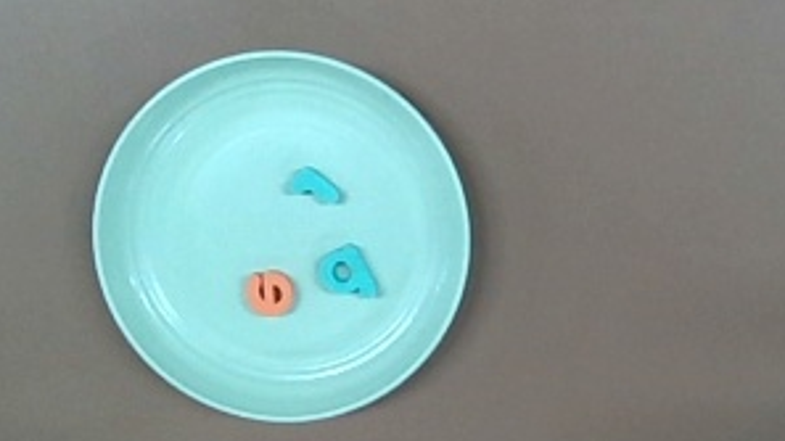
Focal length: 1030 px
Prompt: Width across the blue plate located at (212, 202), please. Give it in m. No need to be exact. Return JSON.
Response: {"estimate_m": 0.20}

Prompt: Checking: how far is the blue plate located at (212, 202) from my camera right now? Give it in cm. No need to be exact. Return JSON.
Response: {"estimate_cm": 56}

